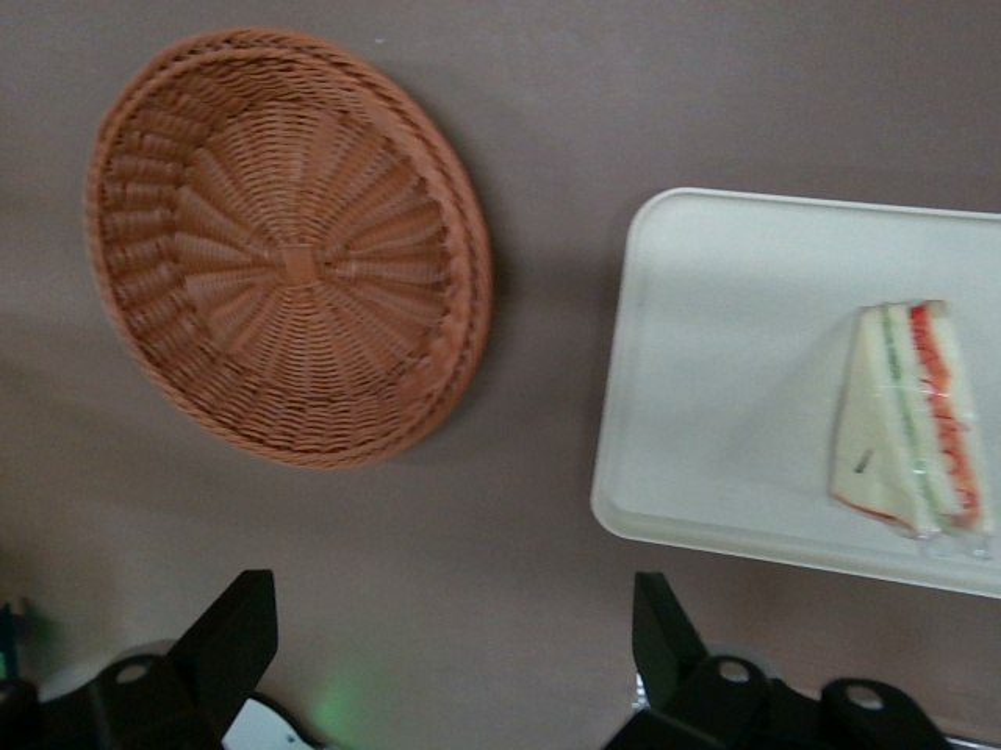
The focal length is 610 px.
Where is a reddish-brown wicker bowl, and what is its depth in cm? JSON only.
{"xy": [204, 157], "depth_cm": 43.1}
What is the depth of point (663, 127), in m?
0.378
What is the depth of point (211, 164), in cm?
43.1
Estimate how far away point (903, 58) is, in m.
0.343
